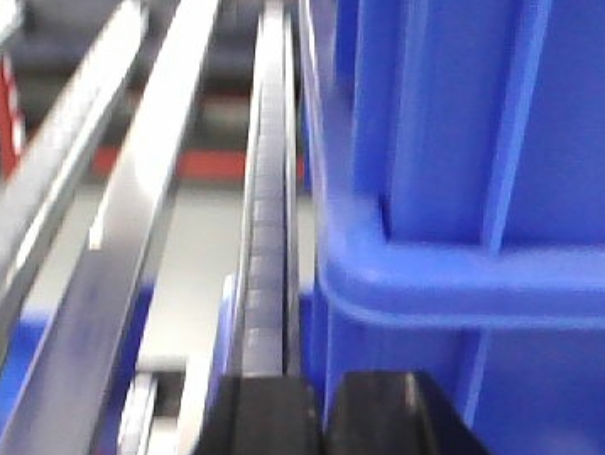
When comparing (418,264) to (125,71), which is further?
(125,71)

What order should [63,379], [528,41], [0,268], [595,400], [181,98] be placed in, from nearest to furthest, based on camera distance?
[528,41] → [595,400] → [63,379] → [0,268] → [181,98]

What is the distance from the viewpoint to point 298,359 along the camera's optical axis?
46.6cm

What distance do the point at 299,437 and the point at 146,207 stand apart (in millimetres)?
472

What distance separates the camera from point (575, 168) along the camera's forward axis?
0.231 m

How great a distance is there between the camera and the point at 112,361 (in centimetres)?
40.0

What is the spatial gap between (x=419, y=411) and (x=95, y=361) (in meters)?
0.322

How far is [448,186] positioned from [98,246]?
323 mm

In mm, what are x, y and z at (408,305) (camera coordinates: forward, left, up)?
(227, -29, -21)

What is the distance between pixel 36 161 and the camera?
2.237ft

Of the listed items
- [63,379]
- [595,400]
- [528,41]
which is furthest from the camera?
[63,379]

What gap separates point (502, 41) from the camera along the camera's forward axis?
215mm

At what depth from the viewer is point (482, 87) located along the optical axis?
0.220m

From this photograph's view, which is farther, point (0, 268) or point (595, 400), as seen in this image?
point (0, 268)

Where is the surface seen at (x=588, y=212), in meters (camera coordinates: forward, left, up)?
(0.237, -0.082, 0.004)

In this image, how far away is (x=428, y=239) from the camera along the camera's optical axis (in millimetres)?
239

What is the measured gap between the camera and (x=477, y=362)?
0.246 metres

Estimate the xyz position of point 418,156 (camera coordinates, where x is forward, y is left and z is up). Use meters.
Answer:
(0.228, -0.032, 0.020)

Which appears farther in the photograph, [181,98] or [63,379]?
[181,98]

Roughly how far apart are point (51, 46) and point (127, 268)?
790 millimetres

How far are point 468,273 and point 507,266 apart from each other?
0.012 m

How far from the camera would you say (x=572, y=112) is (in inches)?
8.80
